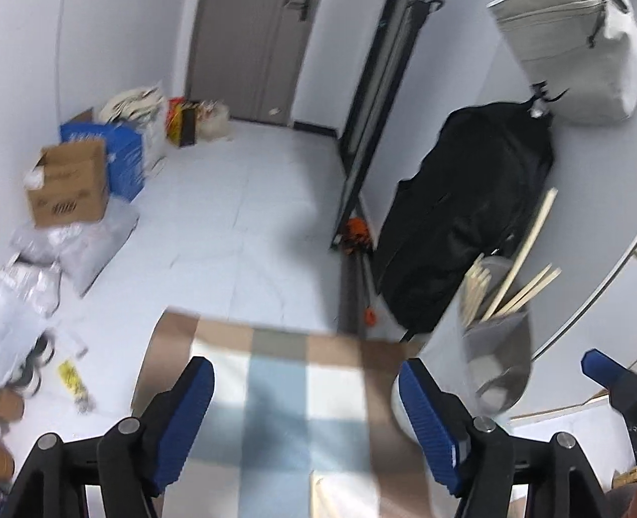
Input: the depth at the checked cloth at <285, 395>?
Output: About 28.6 centimetres.
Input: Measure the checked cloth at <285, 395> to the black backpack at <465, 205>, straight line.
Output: About 36.8 centimetres.
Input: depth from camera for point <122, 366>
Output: About 62.3 centimetres.
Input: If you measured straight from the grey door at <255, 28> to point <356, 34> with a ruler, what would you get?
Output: About 71.9 centimetres.
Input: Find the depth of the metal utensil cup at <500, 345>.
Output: About 27.8 centimetres.
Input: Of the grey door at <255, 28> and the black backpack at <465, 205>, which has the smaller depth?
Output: The black backpack.
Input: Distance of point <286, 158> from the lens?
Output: About 176.3 centimetres.
